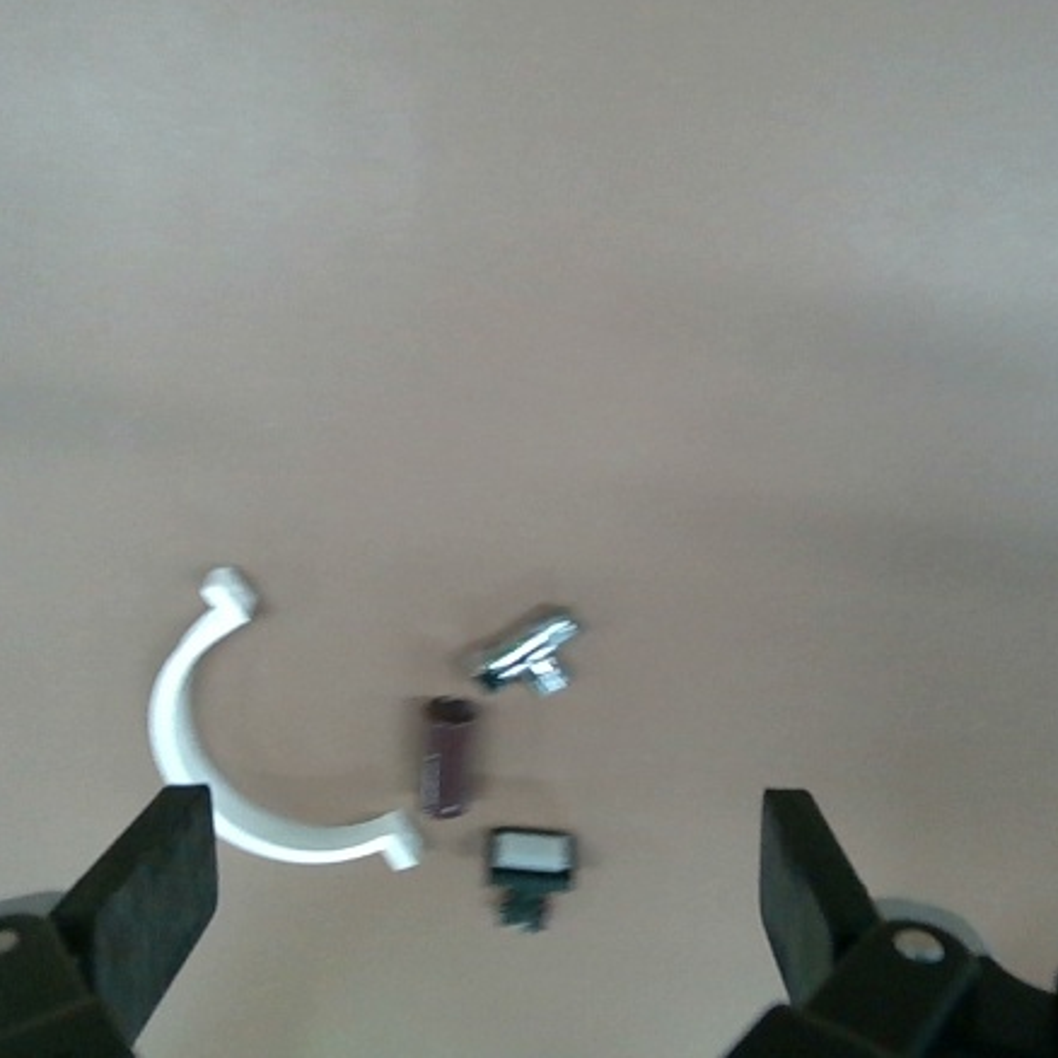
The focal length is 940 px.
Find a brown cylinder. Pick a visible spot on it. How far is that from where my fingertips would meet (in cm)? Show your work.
Where the fingertips would meet: at (487, 842), depth: about 16.4 cm
Brown cylinder: at (450, 718), depth: about 51.1 cm
Forward = object depth - fingertip depth = 51.1 - 16.4 = 34.7 cm
Right of the fingertips: about -4.2 cm
Down from the fingertips: about 6.3 cm
Total distance = sqrt(forward^2 + right^2 + down^2) = sqrt(34.7^2 + (-4.2)^2 + 6.3^2) = 35.5 cm
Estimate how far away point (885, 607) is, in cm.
51.4
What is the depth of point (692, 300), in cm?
46.8
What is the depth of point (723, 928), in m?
0.57
